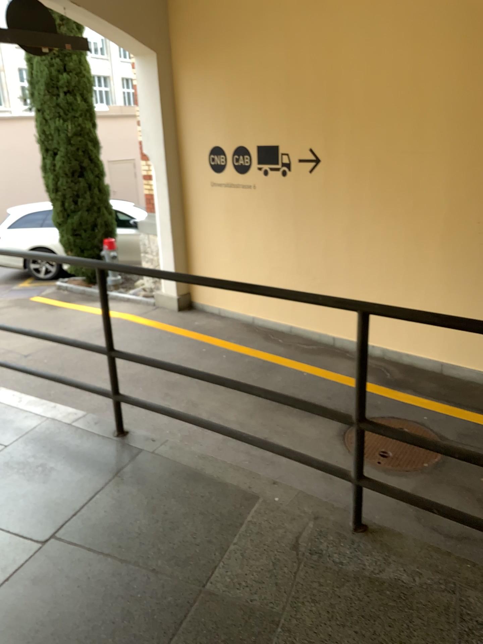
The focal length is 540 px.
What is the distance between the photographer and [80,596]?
6.10ft

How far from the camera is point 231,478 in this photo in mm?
2465

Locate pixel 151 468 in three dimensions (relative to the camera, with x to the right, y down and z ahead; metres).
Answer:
(-0.42, 0.72, 2.54)

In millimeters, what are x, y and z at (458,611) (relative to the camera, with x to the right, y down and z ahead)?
(708, 966, 1760)

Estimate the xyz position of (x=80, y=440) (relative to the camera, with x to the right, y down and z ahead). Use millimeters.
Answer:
(-831, 651, 2807)

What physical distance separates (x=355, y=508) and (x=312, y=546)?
22cm

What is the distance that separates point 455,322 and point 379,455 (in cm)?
253

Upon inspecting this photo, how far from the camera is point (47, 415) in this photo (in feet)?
10.1

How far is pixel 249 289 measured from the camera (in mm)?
2240

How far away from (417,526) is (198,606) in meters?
1.86

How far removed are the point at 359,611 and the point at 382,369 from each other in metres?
3.31

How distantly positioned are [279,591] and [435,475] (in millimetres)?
2380

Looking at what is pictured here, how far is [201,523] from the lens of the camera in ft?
7.15

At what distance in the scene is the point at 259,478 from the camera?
2.48 m

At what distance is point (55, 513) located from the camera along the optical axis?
2.27m

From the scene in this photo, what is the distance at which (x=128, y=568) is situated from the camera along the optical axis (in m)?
1.97

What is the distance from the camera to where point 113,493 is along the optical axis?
7.82ft
